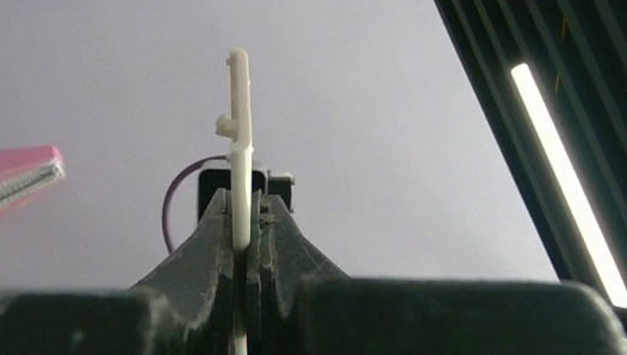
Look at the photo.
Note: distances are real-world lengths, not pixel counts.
The distance of point (521, 61) from point (370, 257) is about 2364 millimetres.
A straight line from point (136, 111) to point (597, 117) would be 2659 millimetres long.
The distance from the camera to point (597, 117) exceeds that to point (85, 57) by 1998 millimetres.
The estimated depth of point (370, 257) from the camera is 925 millimetres.
Straight-line distance, point (85, 57) to point (153, 206): 273 millimetres.
From the viewpoint of this photo, point (153, 206) is 823 millimetres away.
Between point (136, 111) and point (521, 61), the more distant from the lens is point (521, 61).
The photo places point (492, 11) at a depth of 2995 millimetres.
